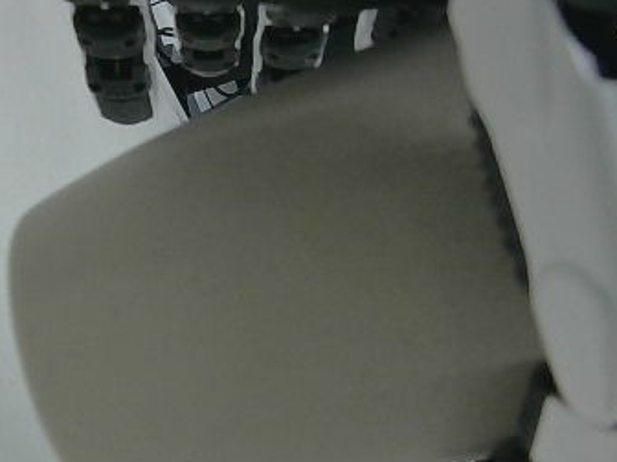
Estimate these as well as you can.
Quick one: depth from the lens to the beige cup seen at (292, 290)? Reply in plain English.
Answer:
Looking through the camera, the beige cup seen at (292, 290) is about 11.1 centimeters away.
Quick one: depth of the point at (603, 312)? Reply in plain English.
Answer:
Looking through the camera, the point at (603, 312) is about 8.1 centimeters away.
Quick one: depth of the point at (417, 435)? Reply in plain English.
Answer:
Looking through the camera, the point at (417, 435) is about 11.4 centimeters away.
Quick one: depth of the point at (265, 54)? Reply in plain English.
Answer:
Looking through the camera, the point at (265, 54) is about 18.3 centimeters away.
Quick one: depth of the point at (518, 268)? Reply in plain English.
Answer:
Looking through the camera, the point at (518, 268) is about 10.2 centimeters away.
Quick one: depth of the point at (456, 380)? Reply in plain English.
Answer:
Looking through the camera, the point at (456, 380) is about 10.9 centimeters away.
